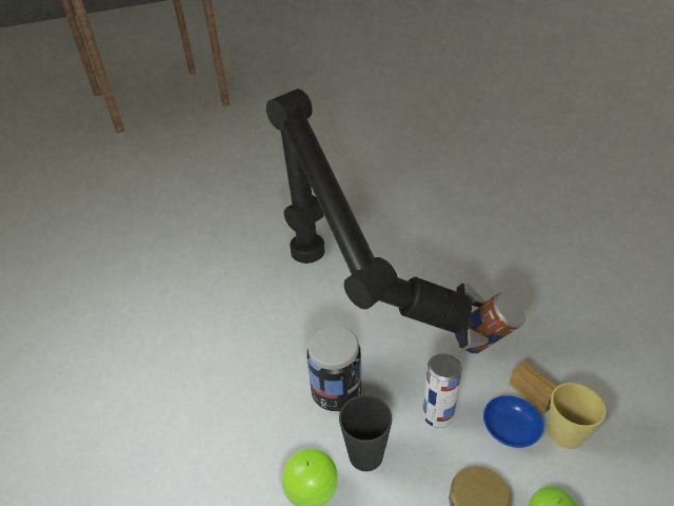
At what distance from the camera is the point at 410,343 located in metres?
1.008

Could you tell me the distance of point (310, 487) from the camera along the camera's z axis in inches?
28.65

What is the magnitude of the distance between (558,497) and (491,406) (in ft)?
0.613

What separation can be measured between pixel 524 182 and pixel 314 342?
87.3cm

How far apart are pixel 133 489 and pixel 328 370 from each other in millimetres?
349

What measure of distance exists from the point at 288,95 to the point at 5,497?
812 mm

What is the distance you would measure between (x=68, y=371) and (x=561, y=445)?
0.885 metres

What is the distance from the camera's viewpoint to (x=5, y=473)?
839 millimetres

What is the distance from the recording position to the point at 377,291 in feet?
2.695

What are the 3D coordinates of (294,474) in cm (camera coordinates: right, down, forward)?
(-6.0, 31.4, 73.9)

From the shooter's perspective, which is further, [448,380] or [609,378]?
[609,378]

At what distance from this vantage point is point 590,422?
2.688ft

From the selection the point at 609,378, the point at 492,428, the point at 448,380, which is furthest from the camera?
the point at 609,378

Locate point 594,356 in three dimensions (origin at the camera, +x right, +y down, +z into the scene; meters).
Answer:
(0.482, 0.194, 0.962)

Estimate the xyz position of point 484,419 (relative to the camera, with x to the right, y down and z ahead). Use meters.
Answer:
(0.243, 0.272, 0.846)

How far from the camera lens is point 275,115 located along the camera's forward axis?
1.000 m

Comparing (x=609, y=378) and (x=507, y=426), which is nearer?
(x=507, y=426)

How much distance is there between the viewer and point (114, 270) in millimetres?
1216

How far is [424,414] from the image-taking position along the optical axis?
2.835ft

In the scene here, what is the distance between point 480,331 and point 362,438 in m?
0.268

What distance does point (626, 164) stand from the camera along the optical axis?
4.869ft

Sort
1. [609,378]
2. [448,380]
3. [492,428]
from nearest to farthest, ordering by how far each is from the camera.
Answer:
[448,380], [492,428], [609,378]
